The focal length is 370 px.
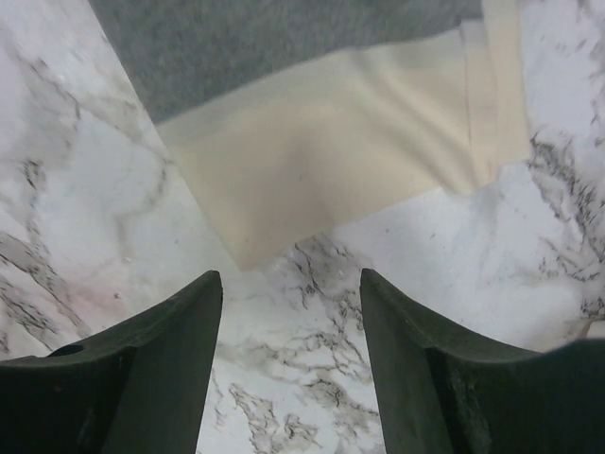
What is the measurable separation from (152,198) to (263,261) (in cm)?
6.0

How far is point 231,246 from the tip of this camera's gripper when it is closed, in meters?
0.045

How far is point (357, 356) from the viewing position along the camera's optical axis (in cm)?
21.1

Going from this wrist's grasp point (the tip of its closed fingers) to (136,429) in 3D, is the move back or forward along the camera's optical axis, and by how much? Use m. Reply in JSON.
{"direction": "back", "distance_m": 0.076}

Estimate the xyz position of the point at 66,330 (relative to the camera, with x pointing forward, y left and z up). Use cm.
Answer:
(19.3, 12.5, -5.3)

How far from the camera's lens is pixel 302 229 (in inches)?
7.06

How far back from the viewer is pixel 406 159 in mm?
170

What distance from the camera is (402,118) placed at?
0.537 feet

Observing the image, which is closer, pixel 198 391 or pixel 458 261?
pixel 198 391

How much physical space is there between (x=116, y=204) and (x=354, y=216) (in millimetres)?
111

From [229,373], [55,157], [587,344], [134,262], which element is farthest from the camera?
[229,373]

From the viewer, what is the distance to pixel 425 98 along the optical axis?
161 mm

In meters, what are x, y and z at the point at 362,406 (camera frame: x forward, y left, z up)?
(0.226, -0.035, -0.109)

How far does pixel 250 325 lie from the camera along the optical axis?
199 mm

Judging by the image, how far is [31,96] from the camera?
150 mm

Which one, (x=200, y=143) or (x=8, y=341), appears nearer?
(x=200, y=143)

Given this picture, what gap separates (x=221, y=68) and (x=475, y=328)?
0.618ft

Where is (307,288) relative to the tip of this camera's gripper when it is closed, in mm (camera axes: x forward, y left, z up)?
(44, -7, -11)

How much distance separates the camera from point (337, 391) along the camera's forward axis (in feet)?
0.723

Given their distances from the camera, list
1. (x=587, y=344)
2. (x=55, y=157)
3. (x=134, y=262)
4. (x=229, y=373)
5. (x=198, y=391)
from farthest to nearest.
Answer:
(x=229, y=373), (x=134, y=262), (x=55, y=157), (x=198, y=391), (x=587, y=344)

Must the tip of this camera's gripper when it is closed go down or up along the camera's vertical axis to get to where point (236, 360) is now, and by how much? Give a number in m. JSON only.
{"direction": "down", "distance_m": 0.054}

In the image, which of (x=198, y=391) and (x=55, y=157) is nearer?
(x=198, y=391)

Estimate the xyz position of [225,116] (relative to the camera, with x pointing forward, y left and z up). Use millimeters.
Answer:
(156, 33, 47)

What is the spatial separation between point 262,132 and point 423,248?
3.87 inches

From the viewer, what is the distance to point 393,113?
0.533ft

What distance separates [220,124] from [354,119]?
58 millimetres

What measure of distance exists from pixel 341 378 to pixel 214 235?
114 mm
